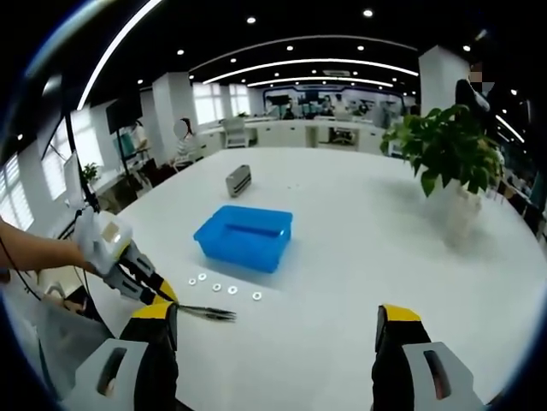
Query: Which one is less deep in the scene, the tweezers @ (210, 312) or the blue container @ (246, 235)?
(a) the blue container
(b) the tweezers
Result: (b) the tweezers
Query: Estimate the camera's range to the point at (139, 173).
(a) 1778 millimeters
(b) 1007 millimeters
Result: (a) 1778 millimeters
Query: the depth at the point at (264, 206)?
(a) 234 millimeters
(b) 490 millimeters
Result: (b) 490 millimeters
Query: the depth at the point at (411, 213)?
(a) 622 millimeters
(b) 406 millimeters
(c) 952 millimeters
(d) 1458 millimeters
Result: (b) 406 millimeters
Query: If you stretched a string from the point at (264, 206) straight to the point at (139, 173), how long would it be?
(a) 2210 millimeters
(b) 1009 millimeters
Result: (a) 2210 millimeters
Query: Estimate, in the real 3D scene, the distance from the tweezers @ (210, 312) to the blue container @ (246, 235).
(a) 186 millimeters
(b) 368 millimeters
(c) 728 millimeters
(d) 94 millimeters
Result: (a) 186 millimeters
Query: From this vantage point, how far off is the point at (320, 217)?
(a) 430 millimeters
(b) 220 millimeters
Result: (a) 430 millimeters
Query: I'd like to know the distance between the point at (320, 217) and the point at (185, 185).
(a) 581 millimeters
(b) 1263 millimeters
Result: (a) 581 millimeters
